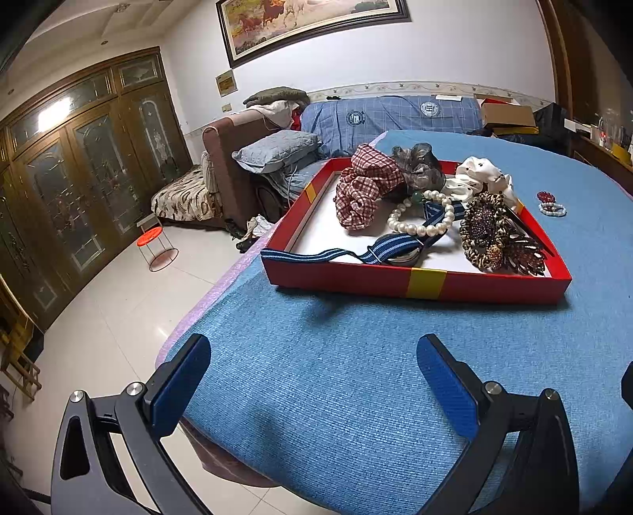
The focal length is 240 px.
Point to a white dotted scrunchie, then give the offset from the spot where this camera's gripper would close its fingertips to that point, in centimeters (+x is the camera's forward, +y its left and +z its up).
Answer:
(483,178), offset (7.2, -18.2, 12.7)

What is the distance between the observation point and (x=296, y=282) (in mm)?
199

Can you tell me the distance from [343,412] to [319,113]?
6.901ft

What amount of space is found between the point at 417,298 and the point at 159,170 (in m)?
3.683

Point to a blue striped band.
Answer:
(394, 247)

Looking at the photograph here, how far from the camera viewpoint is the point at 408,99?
1.396 meters

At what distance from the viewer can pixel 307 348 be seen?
16.3 cm

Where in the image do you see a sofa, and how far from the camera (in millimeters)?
(388, 115), 1472 millimeters

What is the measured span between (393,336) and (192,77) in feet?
11.938

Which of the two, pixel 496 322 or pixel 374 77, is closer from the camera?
pixel 496 322

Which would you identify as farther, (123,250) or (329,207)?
(123,250)

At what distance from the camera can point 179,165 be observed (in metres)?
3.004

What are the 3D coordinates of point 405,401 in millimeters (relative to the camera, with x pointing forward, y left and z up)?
(119, -53, -80)

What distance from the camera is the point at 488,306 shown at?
0.499 ft

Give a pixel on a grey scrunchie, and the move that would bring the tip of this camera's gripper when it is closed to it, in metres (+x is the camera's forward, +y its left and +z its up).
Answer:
(419, 170), offset (0.108, -0.118, 0.139)

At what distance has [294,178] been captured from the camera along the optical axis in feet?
5.106

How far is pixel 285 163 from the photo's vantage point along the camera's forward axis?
1.552 meters

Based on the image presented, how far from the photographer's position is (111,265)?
2.240 m

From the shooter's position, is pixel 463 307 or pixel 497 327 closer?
pixel 497 327

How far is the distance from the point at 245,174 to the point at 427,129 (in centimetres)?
136.6

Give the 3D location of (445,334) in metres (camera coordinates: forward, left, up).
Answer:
(0.146, -0.091, -0.049)

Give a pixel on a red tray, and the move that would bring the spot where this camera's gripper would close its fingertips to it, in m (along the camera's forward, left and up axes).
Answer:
(396,283), offset (0.037, -0.059, 0.021)

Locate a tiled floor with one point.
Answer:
(99, 301)
